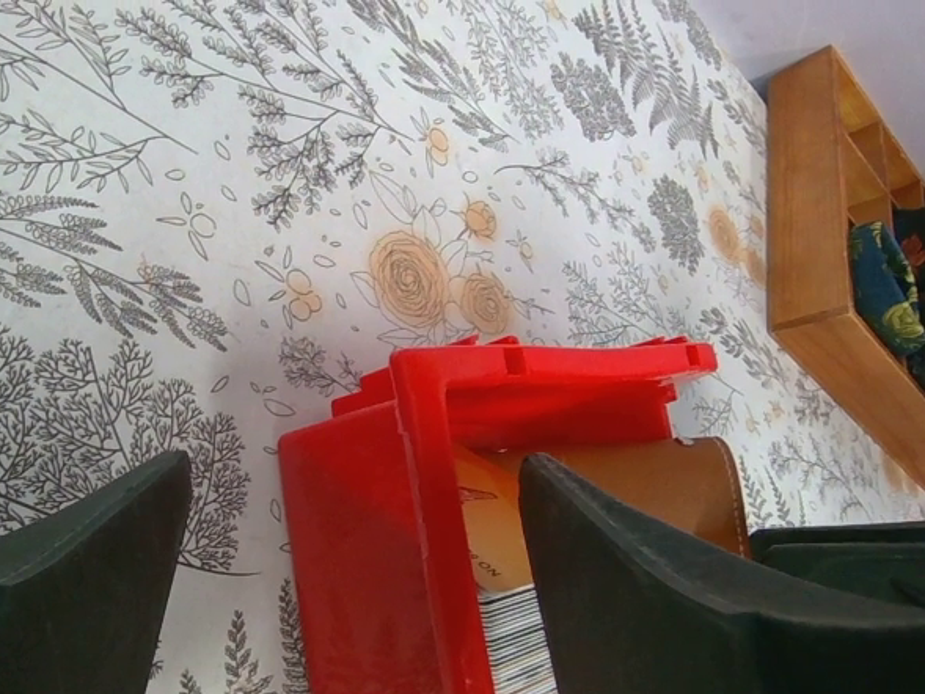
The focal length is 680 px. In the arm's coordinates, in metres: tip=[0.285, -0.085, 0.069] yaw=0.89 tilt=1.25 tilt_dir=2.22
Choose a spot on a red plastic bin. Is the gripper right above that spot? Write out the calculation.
Red plastic bin: at (405, 577)
Going straight down, the gripper lands at: (232, 500)
Error right in the image ≈ 0.025 m
Error up in the image ≈ -0.022 m
Image right, in the arm's axes = (cos(yaw), sin(yaw)) = (cos(0.89), sin(0.89)) = (0.629, 0.777)
Image up, in the arm's axes = (-sin(yaw), cos(yaw)) = (-0.777, 0.629)
Move = error right × image right + error up × image up = 0.025 × (0.629, 0.777) + (-0.022) × (-0.777, 0.629) = (0.033, 0.006) m
Target = tip + move = (0.285, -0.085) + (0.033, 0.006) = (0.318, -0.079) m
Distance to move = √(0.033² + 0.006²) = 0.034 m
Lined up (within 0.02 m)? 0.034 ≥ 0.02, so no
